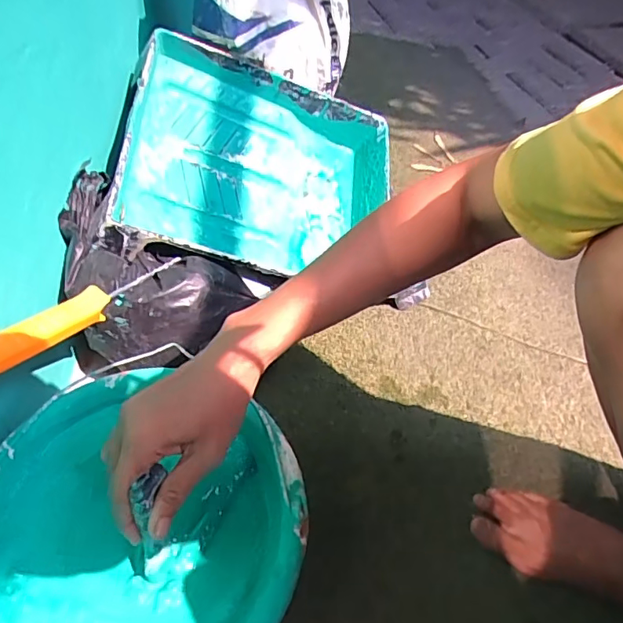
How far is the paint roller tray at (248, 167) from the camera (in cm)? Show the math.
Edges: (124, 135), (389, 196)
Actual size ≈ 34.8 cm
Size in the image = √((389 - 124)² + (196 - 135)²) = 272 px
Focal length ≈ 510 px
Depth = focal length · actual size / size in the image = 510 · 34.8 / 272 = 65.2 cm
